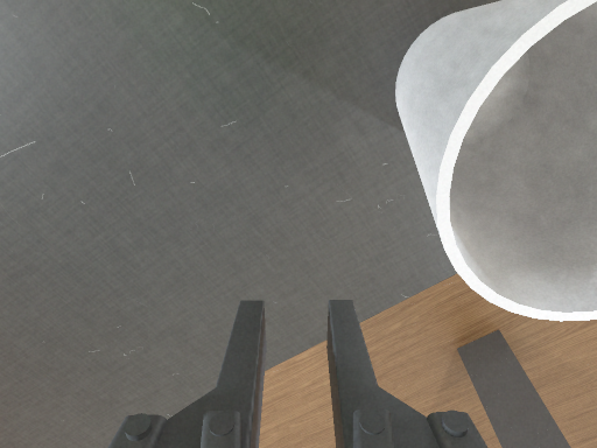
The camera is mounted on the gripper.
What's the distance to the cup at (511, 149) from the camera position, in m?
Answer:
0.181 metres.
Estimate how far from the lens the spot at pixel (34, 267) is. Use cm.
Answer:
23.1 centimetres.
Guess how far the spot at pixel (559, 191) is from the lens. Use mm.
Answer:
153 millimetres.
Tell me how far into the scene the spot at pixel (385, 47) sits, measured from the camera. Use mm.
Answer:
180 millimetres.
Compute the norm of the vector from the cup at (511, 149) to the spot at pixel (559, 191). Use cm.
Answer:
3.5 centimetres.
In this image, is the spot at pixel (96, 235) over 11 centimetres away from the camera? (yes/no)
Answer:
Yes.
